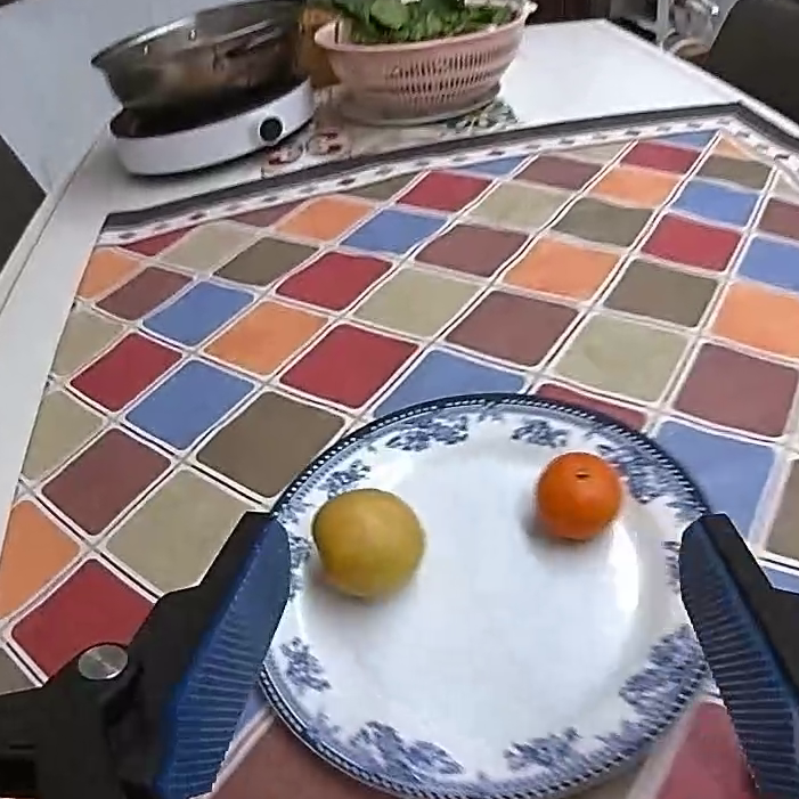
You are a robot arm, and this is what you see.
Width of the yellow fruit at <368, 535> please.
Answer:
Close to 4.5 centimeters.
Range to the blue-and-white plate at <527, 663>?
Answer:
Its depth is about 26.9 centimeters.
